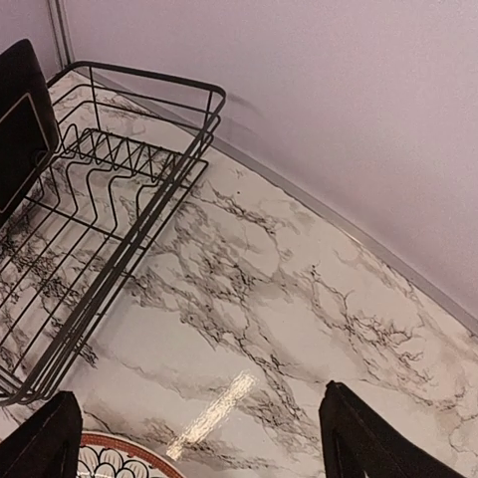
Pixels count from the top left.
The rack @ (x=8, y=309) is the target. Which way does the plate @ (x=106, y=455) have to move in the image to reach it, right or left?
left
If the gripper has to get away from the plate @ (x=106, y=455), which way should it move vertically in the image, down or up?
up
